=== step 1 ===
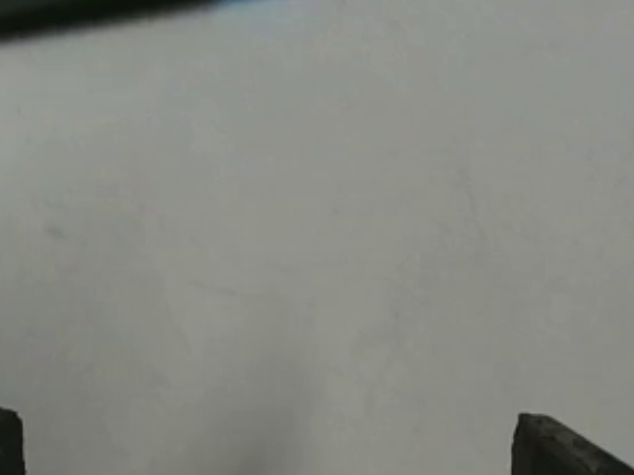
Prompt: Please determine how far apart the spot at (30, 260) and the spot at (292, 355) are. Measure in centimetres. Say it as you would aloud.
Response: Nine centimetres.

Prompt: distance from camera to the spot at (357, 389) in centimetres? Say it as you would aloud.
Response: Thirty centimetres.

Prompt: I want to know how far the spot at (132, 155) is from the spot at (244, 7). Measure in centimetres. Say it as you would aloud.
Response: Six centimetres.

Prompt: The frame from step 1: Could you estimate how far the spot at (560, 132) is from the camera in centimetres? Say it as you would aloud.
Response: Thirty-six centimetres.

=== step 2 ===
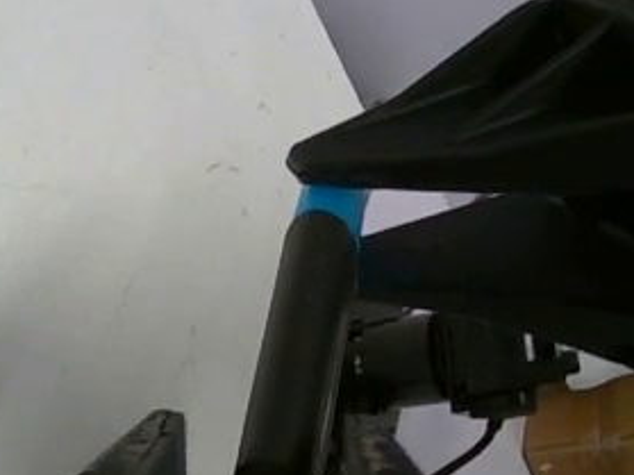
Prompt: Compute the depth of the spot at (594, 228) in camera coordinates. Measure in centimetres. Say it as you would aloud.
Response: Twenty-two centimetres.

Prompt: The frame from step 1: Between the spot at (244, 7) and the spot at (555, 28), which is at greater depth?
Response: The spot at (555, 28).

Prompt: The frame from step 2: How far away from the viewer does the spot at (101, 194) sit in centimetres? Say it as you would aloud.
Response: Forty-two centimetres.

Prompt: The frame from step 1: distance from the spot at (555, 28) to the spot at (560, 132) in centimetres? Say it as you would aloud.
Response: Four centimetres.

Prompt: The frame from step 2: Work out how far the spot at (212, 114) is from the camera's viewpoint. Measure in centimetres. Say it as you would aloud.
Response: Fifty-two centimetres.

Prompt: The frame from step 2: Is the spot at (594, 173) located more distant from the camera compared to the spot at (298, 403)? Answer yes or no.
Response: Yes.

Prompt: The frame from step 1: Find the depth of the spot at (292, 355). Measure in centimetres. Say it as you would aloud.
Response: Twenty-nine centimetres.

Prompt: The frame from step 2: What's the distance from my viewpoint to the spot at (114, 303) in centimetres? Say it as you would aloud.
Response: Forty-one centimetres.

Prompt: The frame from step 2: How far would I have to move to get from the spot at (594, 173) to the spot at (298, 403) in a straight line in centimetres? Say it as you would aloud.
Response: Eight centimetres.

